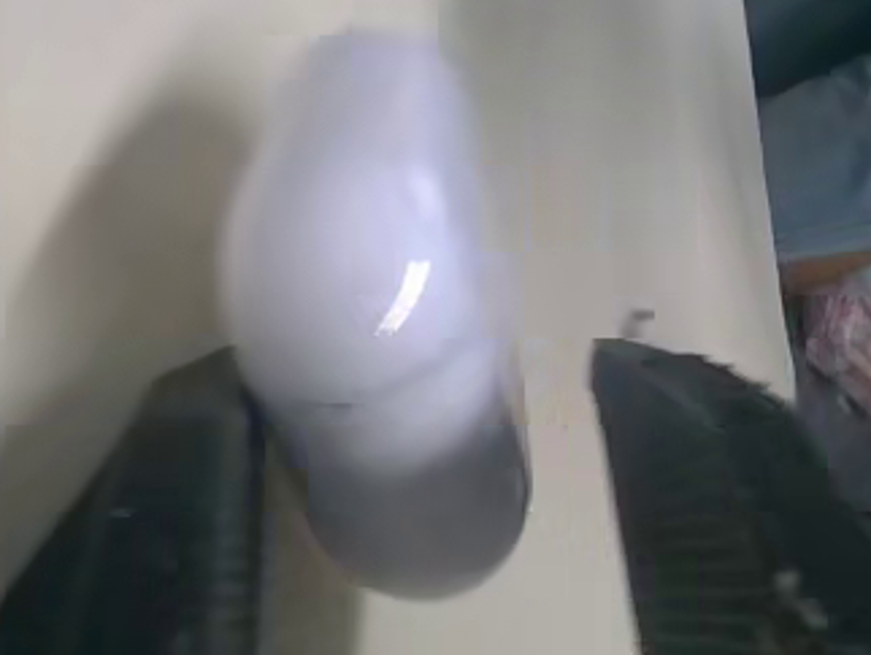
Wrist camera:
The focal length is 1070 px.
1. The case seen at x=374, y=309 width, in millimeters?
~21 mm
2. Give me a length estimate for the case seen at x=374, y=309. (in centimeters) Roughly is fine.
~5 cm
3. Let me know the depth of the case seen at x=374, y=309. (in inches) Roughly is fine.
~3 in
